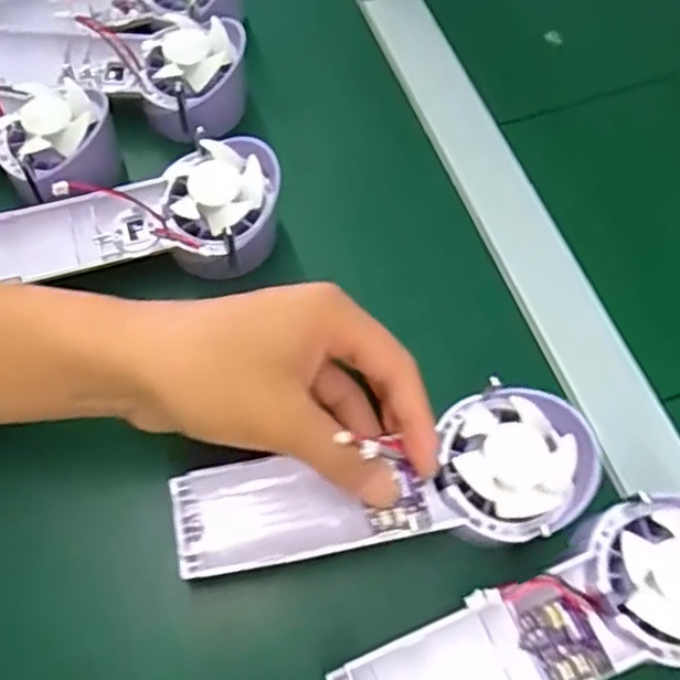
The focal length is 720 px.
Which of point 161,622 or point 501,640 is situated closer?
point 501,640

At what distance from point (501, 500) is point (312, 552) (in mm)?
81

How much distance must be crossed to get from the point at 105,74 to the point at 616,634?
1.252 ft

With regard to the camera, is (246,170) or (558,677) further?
(246,170)

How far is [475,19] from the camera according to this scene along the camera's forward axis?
0.642 m

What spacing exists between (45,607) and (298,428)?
0.252 m

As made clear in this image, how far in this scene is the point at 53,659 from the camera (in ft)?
1.438

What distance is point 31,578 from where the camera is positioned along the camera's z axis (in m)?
0.427

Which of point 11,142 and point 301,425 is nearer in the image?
point 301,425

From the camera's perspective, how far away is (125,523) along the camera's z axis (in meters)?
0.433

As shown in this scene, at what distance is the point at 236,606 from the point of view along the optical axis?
1.492 feet

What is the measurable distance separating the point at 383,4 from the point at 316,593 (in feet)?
1.280

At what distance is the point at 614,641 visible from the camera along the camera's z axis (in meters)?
0.309

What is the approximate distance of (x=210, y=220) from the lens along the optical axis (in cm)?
35.4

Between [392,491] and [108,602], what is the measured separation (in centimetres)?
22.9

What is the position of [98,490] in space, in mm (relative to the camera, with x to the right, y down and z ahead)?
(-141, 88, 420)

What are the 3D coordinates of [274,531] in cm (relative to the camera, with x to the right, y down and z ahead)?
(-2.9, 8.2, 31.6)

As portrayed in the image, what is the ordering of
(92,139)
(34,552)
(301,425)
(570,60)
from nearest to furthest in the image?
(301,425), (92,139), (34,552), (570,60)

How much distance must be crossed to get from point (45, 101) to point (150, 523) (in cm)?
25.0

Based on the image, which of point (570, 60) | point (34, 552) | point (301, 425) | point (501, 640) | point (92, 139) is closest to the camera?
point (301, 425)

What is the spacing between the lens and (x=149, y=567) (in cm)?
44.5

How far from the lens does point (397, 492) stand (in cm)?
31.7

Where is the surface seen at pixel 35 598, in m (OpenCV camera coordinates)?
(-0.181, 0.154, 0.430)
